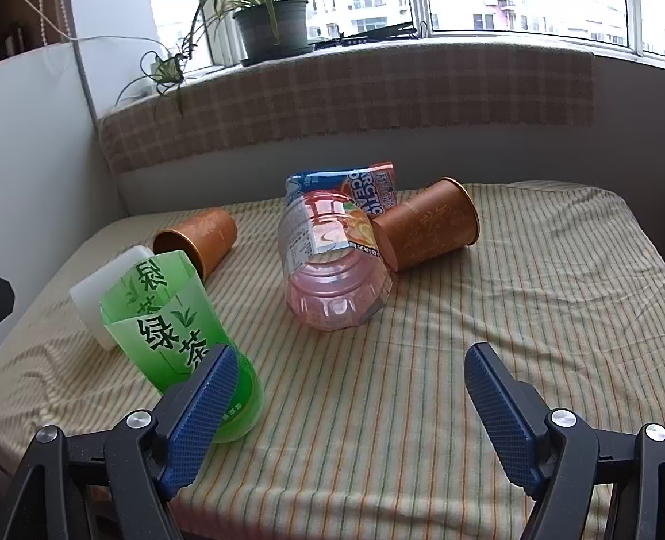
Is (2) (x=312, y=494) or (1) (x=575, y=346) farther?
(1) (x=575, y=346)

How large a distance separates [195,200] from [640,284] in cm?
69.7

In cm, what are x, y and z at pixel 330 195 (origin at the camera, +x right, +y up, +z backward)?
(-0.2, 6.2, -29.1)

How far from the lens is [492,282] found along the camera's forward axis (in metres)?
0.28

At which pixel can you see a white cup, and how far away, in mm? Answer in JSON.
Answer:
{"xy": [91, 298], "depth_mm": 266}

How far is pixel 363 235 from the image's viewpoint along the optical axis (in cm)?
25.8

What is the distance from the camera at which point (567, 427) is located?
0.06 meters

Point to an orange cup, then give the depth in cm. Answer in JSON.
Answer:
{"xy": [199, 239], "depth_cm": 33.3}

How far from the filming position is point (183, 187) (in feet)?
2.06

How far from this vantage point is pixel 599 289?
245mm

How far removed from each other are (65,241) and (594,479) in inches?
29.64

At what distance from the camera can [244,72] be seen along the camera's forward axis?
488 millimetres

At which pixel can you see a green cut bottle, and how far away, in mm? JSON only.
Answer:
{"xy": [180, 325], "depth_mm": 156}

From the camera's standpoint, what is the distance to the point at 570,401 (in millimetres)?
177

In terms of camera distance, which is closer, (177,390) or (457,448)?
(177,390)

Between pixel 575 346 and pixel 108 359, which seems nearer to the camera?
pixel 575 346

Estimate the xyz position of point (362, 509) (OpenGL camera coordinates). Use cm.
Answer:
(1.4, -12.9, -15.8)

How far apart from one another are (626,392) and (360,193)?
0.31 meters

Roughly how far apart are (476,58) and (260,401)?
1.648ft

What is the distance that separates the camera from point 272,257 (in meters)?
0.38
